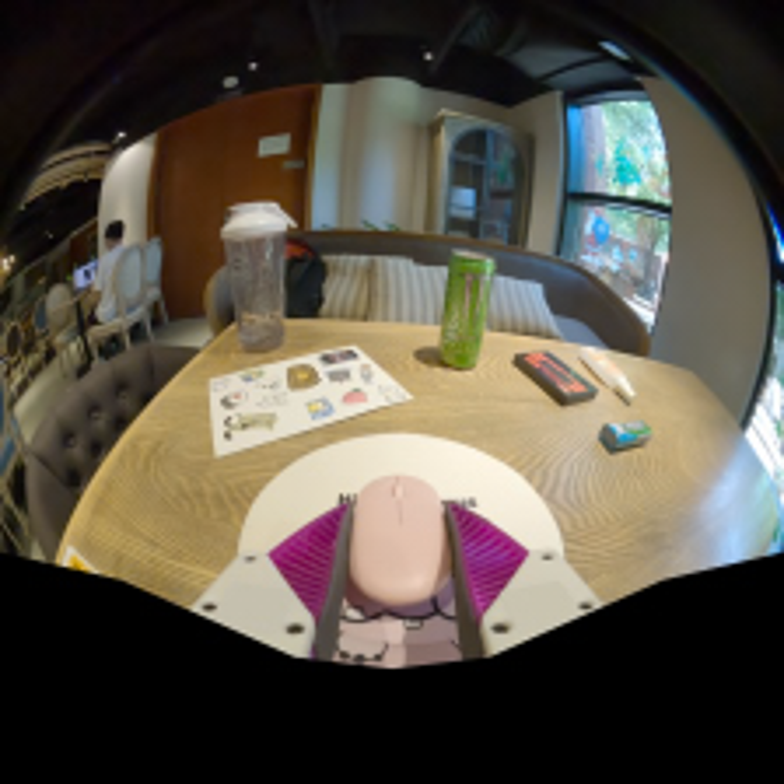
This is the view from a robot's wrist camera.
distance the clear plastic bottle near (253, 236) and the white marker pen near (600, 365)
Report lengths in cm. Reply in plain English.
Around 54.7 centimeters, point to point.
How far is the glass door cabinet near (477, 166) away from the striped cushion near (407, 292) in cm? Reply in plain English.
Estimated: 181.0 centimeters.
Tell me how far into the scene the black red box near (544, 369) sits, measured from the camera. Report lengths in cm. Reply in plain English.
I'd say 39.0 centimeters.
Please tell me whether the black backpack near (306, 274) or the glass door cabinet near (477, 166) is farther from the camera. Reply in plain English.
It would be the glass door cabinet.
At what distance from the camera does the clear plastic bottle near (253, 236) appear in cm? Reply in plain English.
The clear plastic bottle near (253, 236) sits about 32.4 centimeters away.
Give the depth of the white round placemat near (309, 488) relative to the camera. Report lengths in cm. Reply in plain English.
Maybe 22.3 centimeters.
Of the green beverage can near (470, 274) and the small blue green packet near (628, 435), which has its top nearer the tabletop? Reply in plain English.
It's the small blue green packet.
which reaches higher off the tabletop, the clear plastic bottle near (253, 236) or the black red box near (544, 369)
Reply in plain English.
The clear plastic bottle is taller.
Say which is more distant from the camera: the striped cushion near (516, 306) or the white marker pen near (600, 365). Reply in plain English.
The striped cushion is further away.
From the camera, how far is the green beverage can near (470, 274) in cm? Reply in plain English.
Looks like 33.6 centimeters.
